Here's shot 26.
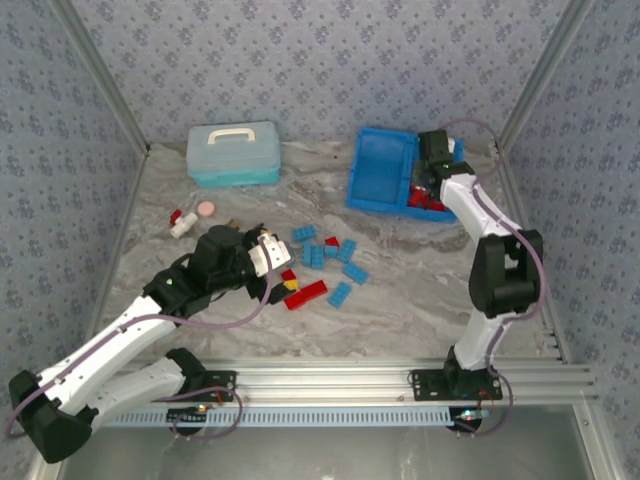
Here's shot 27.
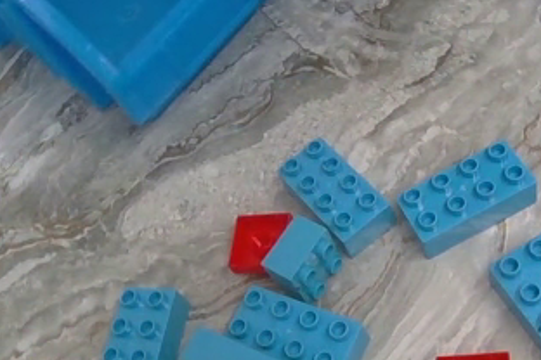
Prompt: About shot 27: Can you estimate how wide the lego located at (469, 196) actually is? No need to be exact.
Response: Looks like 0.03 metres.

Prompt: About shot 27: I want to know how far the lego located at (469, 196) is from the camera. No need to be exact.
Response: 0.33 metres.

